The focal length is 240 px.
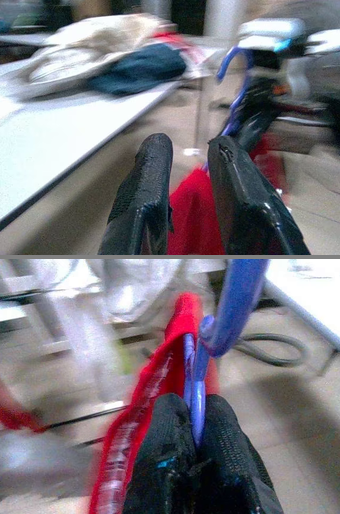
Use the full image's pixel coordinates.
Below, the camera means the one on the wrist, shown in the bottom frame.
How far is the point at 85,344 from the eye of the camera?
0.639 metres

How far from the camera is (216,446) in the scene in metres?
0.064

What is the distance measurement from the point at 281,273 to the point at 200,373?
0.450 metres

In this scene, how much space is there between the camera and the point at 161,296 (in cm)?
61.7

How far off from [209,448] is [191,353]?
0.173 ft

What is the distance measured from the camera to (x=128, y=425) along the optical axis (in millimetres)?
139

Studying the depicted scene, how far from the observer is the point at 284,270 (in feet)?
1.392

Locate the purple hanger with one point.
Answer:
(194,375)

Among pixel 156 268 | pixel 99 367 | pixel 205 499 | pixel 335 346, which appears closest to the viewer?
pixel 205 499

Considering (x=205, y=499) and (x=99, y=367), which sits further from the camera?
(x=99, y=367)

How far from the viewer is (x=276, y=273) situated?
1.440 feet

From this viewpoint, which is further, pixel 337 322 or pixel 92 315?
pixel 92 315

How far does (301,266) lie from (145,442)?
0.486 meters

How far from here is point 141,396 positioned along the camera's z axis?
134 millimetres

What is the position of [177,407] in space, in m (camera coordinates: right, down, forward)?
(0.002, 0.007, 0.074)

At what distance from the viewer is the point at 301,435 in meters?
1.003

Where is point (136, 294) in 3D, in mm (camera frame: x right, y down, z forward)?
(-81, -224, 579)
